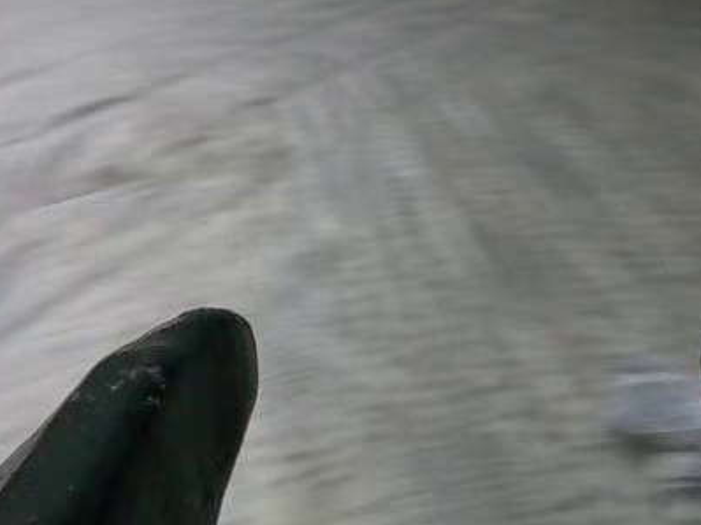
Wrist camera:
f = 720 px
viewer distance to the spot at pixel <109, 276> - 42.3 centimeters
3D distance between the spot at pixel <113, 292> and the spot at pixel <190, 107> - 25.6 centimeters
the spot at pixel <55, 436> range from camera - 6.8 centimeters
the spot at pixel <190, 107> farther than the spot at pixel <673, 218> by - 14.3 centimeters
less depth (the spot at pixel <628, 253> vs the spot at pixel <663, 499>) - the spot at pixel <663, 499>
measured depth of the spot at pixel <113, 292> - 41.0 centimeters
